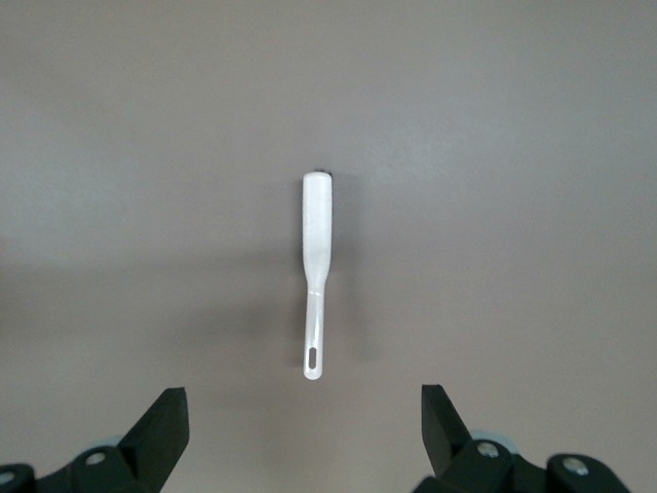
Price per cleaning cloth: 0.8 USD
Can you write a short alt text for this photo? A white long-handled tool lying on a plain grey surface between two black gripper fingers.
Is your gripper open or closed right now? My gripper is open, with its two fingers spread wide apart.
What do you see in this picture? I see a slim white object with a wide upper part and a narrower handle with a slot at its end, lying on a plain greyish surface, with black gripper fingers at the lower left and right.
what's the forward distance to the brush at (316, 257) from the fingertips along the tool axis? approx. 15 in
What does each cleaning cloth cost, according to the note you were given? Each cleaning cloth costs 0.8 USD.
